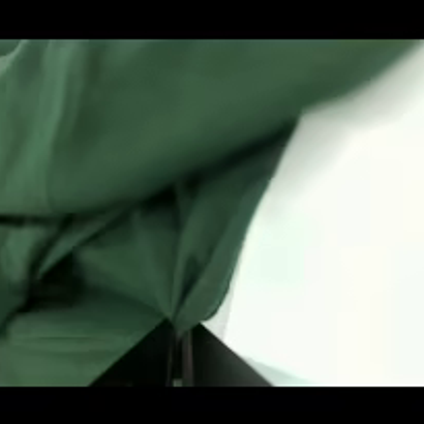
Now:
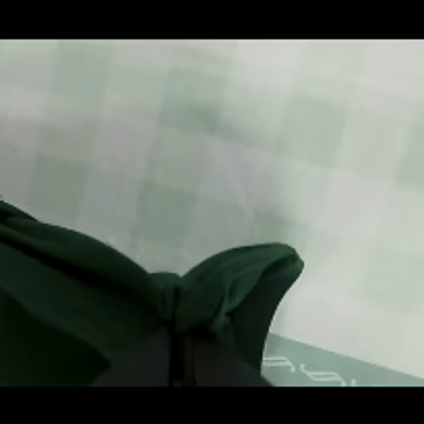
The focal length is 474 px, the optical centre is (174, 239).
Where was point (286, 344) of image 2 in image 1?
out of view
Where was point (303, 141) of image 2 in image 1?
out of view
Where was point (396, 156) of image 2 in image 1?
out of view
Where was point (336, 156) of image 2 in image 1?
out of view
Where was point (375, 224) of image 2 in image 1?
out of view
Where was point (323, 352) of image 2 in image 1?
out of view
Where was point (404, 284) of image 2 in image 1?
out of view
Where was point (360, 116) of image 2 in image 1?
out of view
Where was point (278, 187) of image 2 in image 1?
out of view
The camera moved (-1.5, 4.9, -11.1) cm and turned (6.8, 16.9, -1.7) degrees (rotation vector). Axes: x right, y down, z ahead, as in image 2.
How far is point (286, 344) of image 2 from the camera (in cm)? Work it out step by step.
Match in image 1: out of view, so can't triangulate
Depth by eye ≈ 32.6 cm
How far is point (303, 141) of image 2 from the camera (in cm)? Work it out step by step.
Match in image 1: out of view, so can't triangulate
Depth by eye ≈ 30.8 cm
